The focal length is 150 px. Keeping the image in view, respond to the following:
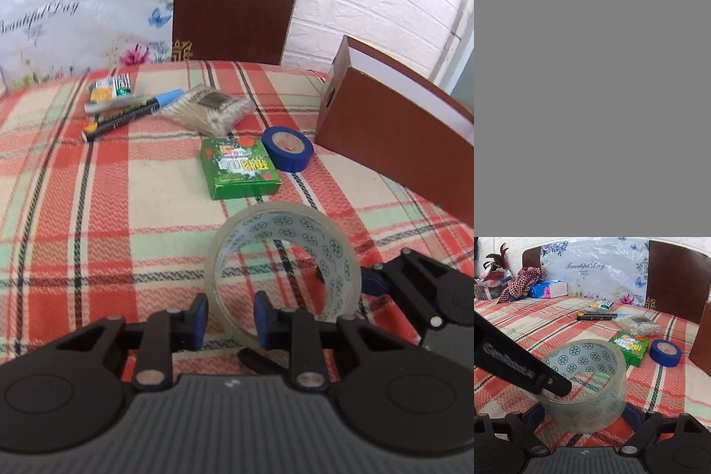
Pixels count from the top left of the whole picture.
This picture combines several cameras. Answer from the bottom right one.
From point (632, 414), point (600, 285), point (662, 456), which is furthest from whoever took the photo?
point (600, 285)

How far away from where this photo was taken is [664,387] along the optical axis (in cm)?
18.2

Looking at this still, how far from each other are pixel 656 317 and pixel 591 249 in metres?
0.346

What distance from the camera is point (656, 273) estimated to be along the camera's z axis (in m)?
0.409

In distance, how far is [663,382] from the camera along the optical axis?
19.0 cm

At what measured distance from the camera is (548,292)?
54.2 cm

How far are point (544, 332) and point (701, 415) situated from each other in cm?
30.3

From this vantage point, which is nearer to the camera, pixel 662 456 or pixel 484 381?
pixel 662 456

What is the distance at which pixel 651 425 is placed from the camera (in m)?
0.074

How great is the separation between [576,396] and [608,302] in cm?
30.7

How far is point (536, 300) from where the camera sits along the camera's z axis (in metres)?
0.534

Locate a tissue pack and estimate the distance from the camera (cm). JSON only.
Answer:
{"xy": [549, 289], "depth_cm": 53.4}

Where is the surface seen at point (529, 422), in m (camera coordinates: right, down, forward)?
(-0.041, 0.043, 0.087)

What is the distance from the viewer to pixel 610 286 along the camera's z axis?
1.674 ft

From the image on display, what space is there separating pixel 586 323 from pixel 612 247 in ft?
1.085

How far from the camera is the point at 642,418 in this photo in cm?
9.2

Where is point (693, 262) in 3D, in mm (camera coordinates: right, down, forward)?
(307, -289, 325)

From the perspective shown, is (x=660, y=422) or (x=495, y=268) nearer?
(x=660, y=422)
